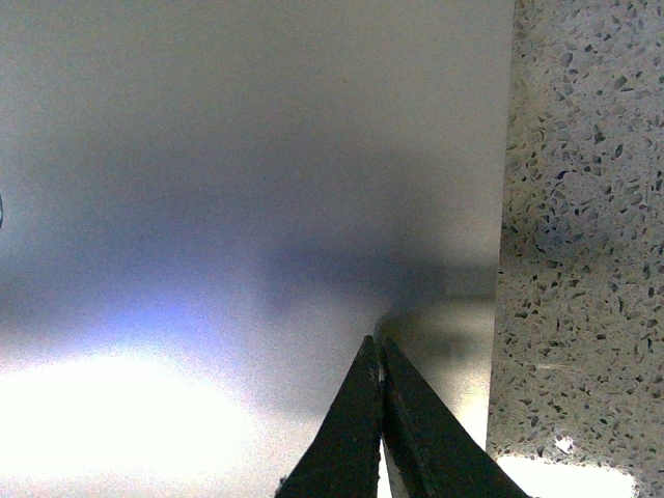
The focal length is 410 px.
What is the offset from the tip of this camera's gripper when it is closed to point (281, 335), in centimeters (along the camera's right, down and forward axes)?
(-2.1, -0.1, 1.1)

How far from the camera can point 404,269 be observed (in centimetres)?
10.7

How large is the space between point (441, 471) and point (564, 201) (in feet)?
0.28

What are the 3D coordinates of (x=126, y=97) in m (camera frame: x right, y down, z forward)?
(-0.057, -0.043, 0.112)

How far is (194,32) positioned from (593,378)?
0.475ft

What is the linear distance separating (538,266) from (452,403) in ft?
0.15

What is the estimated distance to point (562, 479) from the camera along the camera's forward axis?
11.9cm

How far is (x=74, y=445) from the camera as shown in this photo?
0.12 m

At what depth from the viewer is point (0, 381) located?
0.12m

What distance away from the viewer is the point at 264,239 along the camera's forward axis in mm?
110

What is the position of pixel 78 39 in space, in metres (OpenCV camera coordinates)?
(-0.070, -0.059, 0.113)

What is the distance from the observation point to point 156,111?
112mm

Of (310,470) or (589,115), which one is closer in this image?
(310,470)

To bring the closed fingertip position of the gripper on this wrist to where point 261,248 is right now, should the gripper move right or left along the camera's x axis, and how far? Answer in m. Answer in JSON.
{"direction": "left", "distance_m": 0.027}

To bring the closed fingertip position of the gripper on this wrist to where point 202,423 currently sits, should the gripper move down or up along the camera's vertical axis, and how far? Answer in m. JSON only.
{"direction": "down", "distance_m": 0.025}

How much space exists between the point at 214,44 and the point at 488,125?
0.244 ft

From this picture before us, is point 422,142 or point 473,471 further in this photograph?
point 422,142

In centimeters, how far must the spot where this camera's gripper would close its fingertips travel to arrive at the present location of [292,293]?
2.4

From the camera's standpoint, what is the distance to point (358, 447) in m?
0.07

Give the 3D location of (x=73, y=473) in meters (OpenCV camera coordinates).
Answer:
(-0.077, 0.065, 0.122)

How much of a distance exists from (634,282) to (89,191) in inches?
6.01

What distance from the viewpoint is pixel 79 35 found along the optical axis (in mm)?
112

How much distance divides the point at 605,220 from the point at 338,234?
0.238ft

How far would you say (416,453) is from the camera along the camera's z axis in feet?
0.22

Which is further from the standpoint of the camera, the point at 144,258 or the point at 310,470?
the point at 144,258
